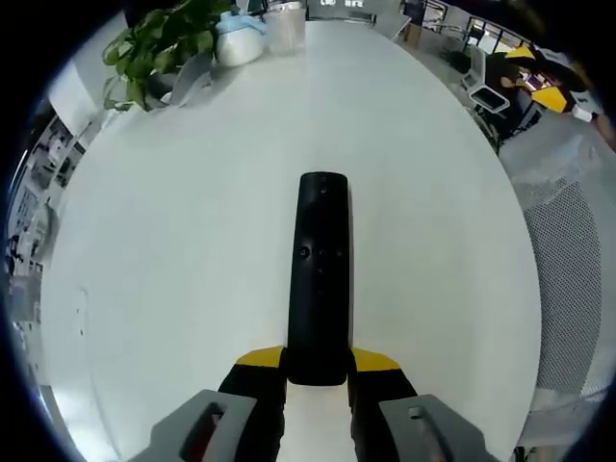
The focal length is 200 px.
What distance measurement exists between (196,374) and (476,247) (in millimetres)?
265

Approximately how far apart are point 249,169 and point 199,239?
0.08 metres

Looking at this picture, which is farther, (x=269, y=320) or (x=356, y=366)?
(x=269, y=320)

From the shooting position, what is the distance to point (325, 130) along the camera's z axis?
190mm

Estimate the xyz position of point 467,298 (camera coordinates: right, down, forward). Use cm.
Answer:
(12.4, 4.4, 13.2)

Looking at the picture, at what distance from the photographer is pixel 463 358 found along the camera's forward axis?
0.381 ft

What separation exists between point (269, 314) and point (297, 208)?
0.08m

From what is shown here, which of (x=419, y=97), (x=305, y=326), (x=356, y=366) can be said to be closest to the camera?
(x=356, y=366)

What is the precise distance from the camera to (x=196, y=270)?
143 mm

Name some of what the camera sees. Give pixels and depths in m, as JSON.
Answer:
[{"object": "white table", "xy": [173, 269], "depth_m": 0.144}, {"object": "remote control", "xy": [320, 274], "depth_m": 0.122}]

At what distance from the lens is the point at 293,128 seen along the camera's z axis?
19.3cm

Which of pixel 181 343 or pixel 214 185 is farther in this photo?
pixel 214 185

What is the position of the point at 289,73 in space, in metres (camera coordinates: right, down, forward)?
(-0.049, -0.294, 0.249)

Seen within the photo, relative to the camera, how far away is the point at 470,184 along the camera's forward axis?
0.556ft

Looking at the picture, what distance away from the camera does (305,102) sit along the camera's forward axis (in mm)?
211

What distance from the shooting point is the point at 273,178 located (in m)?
0.17

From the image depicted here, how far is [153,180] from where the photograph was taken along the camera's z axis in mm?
179

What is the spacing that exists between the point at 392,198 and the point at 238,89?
29.6cm
